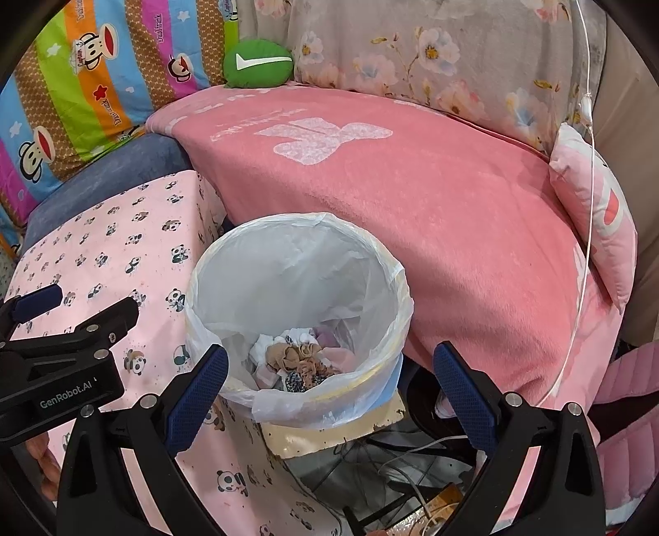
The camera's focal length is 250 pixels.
Is the gap between the camera and the white plastic liner at pixel x=231, y=264 smaller than 0.15 m? Answer yes or no. -> no
Is the gap between the camera and the pink blanket at pixel x=412, y=198 smaller than 0.5 m? Answer yes or no. -> yes
Is the gap between the camera and the spot at x=230, y=211 smaller than 1 m? Answer yes or no. -> yes
